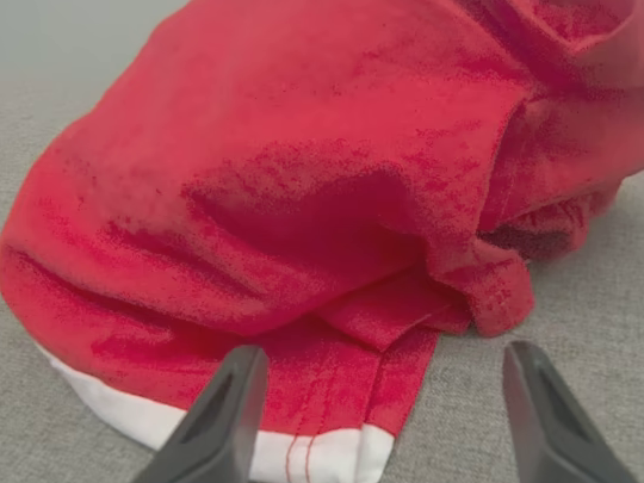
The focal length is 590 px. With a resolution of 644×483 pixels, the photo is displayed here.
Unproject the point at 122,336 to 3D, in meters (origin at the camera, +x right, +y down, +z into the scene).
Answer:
(-0.051, 0.025, 0.155)

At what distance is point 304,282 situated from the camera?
0.466ft

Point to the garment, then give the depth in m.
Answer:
(328, 144), 0.122 m

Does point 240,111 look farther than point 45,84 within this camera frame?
No

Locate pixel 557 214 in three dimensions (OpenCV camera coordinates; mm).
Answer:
(64, -8, 157)

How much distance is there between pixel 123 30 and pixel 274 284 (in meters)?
0.68

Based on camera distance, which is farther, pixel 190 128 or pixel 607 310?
pixel 607 310

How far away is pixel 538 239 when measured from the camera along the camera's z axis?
6.67 inches

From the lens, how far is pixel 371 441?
133 millimetres

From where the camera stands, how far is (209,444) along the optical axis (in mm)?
80

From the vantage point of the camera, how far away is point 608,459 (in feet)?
0.23

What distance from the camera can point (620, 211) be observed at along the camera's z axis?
7.87 inches

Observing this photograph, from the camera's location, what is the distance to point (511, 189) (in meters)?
0.13

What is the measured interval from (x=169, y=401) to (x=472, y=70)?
0.11 metres

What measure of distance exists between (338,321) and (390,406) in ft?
0.09

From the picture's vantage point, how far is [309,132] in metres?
0.12

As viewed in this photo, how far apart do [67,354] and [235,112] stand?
7.9cm

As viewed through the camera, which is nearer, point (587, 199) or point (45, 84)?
point (587, 199)
